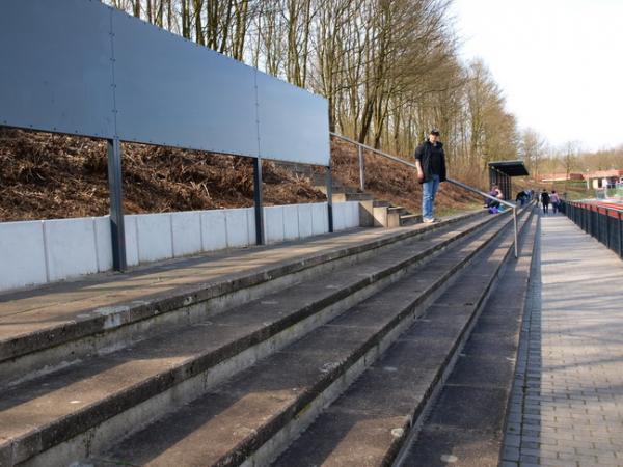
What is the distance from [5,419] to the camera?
2.07 meters

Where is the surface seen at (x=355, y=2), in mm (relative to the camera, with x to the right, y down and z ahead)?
(1819, -9520, 23391)

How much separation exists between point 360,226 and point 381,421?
923cm

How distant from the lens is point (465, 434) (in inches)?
127

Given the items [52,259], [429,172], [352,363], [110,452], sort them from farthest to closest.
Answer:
[429,172]
[52,259]
[352,363]
[110,452]

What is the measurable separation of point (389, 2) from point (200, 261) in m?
20.1

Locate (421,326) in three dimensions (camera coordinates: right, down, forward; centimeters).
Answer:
(102, 87, 530)

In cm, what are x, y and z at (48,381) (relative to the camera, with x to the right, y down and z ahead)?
(-118, 66, 255)

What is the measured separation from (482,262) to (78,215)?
6.93m

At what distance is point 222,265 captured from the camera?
552 cm

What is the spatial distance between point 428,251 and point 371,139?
73.9 ft

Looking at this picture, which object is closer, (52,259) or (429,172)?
(52,259)

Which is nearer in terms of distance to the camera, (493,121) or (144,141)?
(144,141)

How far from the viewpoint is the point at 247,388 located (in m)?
2.98

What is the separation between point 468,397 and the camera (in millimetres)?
3830

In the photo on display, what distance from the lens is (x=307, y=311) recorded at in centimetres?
427

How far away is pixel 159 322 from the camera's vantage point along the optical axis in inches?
137

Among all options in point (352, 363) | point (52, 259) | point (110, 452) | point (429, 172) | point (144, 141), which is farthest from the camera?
point (429, 172)

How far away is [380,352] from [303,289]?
1076 mm

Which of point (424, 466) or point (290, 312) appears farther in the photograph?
point (290, 312)

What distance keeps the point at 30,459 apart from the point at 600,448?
3.00m

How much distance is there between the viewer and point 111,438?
7.56 feet

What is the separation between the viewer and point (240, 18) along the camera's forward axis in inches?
594
